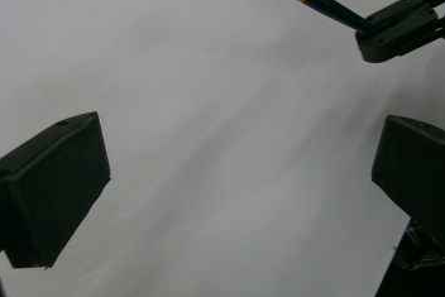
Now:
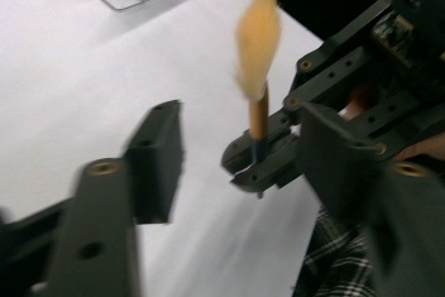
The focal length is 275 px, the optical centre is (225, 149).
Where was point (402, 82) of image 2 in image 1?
out of view
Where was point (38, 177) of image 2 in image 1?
[159, 113]
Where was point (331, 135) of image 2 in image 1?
on the gripper
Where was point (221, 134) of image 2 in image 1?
[322, 87]
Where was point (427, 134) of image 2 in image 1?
out of view
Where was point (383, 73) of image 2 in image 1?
out of view
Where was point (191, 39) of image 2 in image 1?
out of view
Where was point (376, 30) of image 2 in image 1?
out of view
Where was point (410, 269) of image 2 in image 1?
on the gripper
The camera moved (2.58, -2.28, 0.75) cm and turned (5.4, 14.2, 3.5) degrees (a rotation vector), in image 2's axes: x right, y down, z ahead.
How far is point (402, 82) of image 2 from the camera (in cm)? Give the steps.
Same point in image 1: out of view, so can't triangulate
Depth by eye ~ 13.9 cm
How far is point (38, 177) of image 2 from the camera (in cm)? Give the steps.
Same point in image 1: (159, 113)
Lens distortion: small
Corrected for the turn = (159, 113) rotated by (-5.4, -14.2, -3.5) degrees = (80, 144)
Disparity in x = 80 - 38 = 42 px
Pixels from centre = 80 - 225 = -145 px
Depth = (focal length * move right - pixels from centre * move ahead) / disparity = (275 * 2.58 - (-145) * 0.75) / 42 = (709.5 - (-108.75)) / 42 = 818.25 / 42 = 19.5 cm
